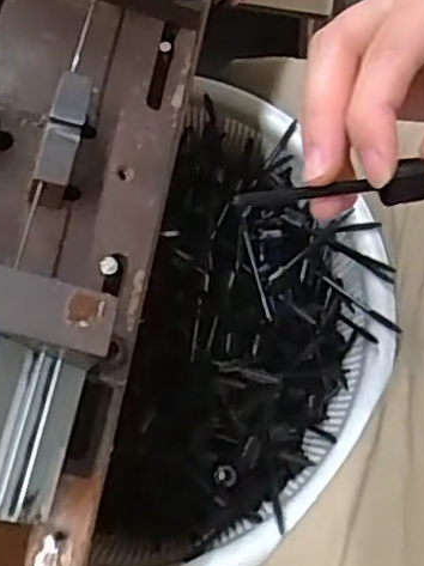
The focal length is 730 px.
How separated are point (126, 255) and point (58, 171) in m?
0.052

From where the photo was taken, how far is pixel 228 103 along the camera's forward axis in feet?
1.829

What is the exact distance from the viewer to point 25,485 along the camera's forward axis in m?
0.252

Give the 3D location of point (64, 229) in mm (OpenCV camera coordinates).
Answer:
(-63, -24, 313)

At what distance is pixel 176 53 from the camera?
352 mm

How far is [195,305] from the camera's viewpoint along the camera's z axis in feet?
1.640

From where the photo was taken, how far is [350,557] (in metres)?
0.451

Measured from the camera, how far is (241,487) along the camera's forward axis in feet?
1.699

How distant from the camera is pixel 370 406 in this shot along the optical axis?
1.642 feet

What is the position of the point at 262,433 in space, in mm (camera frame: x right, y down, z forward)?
(33, 95, 502)

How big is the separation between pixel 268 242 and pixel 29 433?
0.980ft

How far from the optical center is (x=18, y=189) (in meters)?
0.311

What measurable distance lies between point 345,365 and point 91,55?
31.3 centimetres

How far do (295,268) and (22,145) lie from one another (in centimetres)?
24.8

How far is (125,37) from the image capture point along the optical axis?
34.1cm

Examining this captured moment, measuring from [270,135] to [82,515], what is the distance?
33.8cm

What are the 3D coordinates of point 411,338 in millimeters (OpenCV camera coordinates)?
(130, 34, 493)
